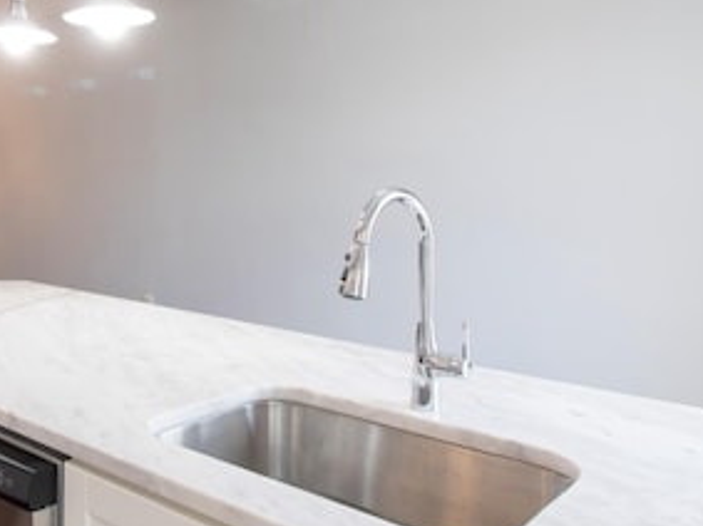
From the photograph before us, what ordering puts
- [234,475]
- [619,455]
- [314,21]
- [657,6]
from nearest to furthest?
1. [234,475]
2. [619,455]
3. [657,6]
4. [314,21]

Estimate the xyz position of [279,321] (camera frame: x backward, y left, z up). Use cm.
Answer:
(-421, 43, -32)

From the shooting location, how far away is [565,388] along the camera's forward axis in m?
1.70

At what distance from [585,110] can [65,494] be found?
2.73 m

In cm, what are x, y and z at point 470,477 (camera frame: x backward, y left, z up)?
(-143, -20, -37)

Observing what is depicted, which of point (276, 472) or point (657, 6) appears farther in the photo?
point (657, 6)

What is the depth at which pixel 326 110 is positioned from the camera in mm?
3902

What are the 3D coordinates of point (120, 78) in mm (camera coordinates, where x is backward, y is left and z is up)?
(-4769, 1582, 1260)

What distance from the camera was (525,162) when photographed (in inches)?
136

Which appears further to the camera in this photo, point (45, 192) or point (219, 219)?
point (45, 192)

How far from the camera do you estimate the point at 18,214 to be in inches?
218

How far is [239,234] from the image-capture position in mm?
4293

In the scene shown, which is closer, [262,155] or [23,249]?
[262,155]

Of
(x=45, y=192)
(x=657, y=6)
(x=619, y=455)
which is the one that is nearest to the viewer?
(x=619, y=455)

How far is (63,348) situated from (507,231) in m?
2.27

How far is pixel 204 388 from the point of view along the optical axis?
61.1 inches

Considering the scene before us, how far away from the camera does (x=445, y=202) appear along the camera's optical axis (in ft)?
11.9

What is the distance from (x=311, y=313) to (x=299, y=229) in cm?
46

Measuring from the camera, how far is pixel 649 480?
1258 millimetres

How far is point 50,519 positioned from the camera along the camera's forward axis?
1280 mm

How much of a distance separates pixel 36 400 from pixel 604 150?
2624mm

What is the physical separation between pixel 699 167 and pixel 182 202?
2.77 m

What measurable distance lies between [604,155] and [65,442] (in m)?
2.67
